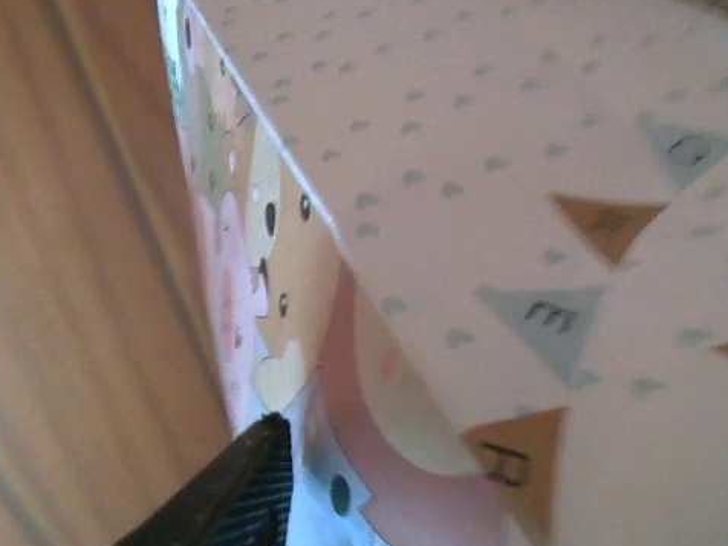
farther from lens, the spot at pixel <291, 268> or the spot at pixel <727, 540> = spot at pixel <291, 268>
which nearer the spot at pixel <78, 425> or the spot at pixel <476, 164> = spot at pixel <476, 164>
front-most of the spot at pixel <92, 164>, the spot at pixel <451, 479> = spot at pixel <451, 479>
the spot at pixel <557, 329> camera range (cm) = 8.1
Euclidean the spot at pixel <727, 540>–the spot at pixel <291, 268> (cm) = 8.4
